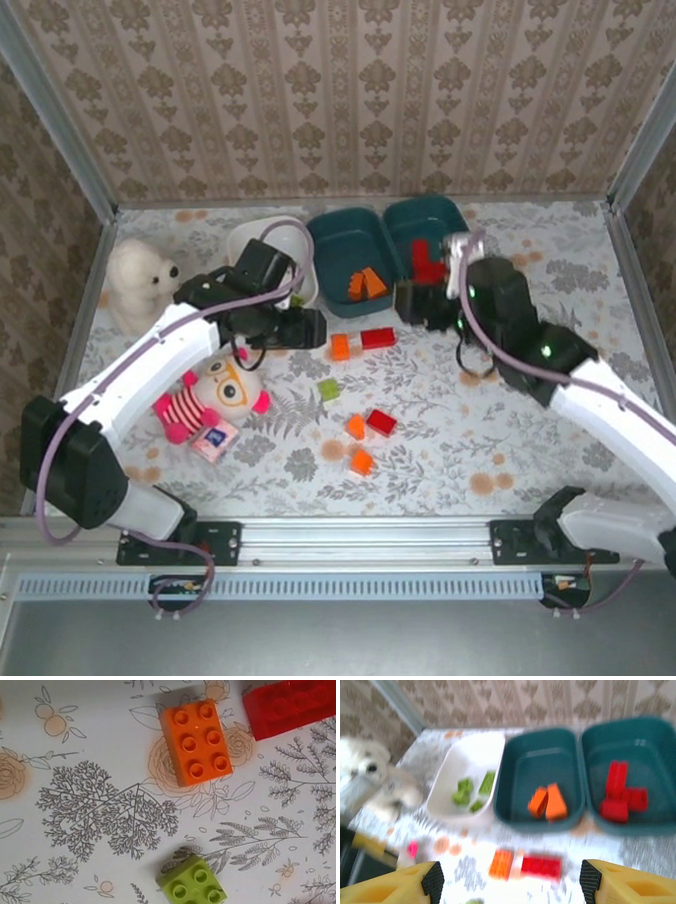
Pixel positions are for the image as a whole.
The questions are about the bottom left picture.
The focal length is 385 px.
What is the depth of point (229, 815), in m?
0.264
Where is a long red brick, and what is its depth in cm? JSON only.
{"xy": [294, 702], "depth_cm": 24.8}
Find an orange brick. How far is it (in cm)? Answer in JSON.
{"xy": [195, 742], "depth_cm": 23.0}
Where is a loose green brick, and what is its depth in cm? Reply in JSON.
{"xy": [192, 890], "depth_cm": 23.8}
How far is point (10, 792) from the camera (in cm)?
22.1
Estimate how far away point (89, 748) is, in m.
0.233
